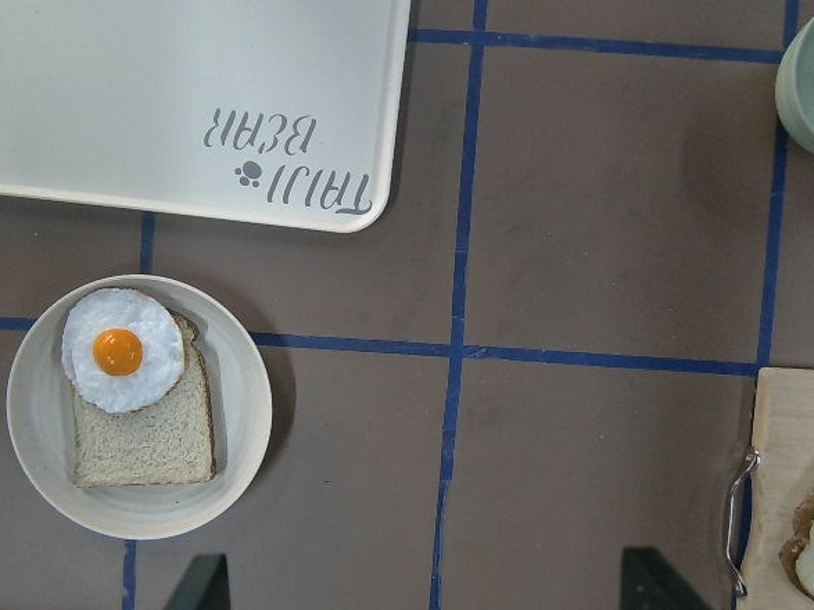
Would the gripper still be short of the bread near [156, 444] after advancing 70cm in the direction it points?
Nope.
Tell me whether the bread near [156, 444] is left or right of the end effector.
Left.
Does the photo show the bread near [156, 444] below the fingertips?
Nope.
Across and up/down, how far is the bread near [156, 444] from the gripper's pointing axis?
17.7cm left / 6.2cm down.
